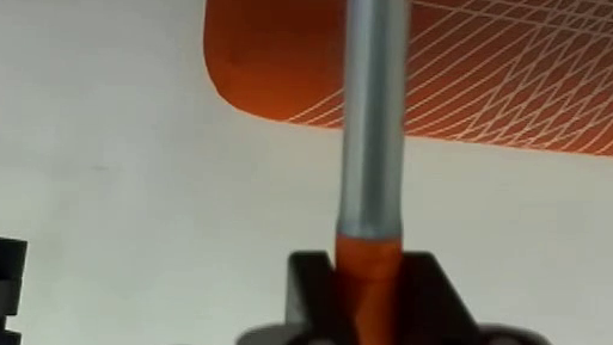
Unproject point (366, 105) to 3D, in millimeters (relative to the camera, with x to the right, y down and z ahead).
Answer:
(10, -12, 163)

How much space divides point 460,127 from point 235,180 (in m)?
0.257

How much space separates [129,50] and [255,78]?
20.4 centimetres

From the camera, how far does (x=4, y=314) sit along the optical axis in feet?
1.809

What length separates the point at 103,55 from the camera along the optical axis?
989 mm

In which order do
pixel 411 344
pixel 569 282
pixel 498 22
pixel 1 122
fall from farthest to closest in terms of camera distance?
pixel 1 122 > pixel 569 282 > pixel 498 22 > pixel 411 344

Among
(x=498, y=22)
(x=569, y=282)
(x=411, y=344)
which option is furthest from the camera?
(x=569, y=282)

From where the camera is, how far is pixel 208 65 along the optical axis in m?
0.879

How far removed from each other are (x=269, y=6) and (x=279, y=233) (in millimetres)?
252

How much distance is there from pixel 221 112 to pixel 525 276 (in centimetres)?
36.2

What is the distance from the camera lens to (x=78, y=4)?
998 millimetres

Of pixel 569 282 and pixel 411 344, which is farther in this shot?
pixel 569 282

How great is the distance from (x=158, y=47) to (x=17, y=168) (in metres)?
0.218

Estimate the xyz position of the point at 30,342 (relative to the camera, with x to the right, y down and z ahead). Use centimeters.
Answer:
(-31.9, 19.6, 97.7)

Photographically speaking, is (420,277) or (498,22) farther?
(498,22)

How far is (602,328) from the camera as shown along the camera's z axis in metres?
0.916

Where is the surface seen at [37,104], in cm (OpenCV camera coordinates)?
(-31.3, -8.0, 99.5)

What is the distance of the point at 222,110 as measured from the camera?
96.9 cm

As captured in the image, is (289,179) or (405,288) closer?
(405,288)

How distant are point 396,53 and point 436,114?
2.236 ft

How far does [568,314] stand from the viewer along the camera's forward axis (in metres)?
0.919

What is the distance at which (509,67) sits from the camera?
0.801 meters

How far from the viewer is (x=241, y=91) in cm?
87.0
